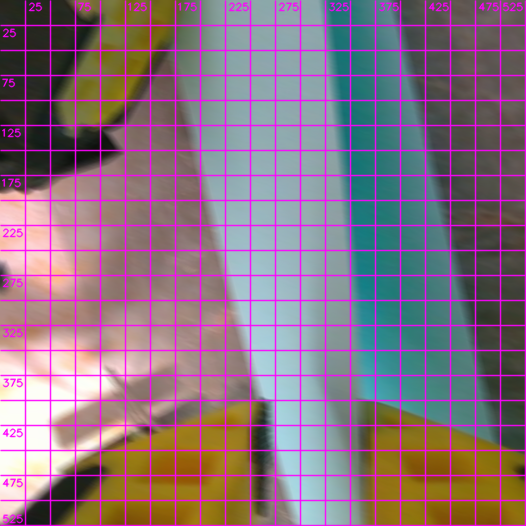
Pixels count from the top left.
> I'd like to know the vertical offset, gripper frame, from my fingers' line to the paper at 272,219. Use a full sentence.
On the wrist cam picture, the paper at 272,219 is away from where the fingers aim, vertically, by 0.027 m up.
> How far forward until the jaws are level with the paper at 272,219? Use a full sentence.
Looking down the gripper's axis, the fingertips are behind the paper at 272,219 by 0.052 m.
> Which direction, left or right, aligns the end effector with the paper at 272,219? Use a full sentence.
Relative to my fingers, the paper at 272,219 is on my left.
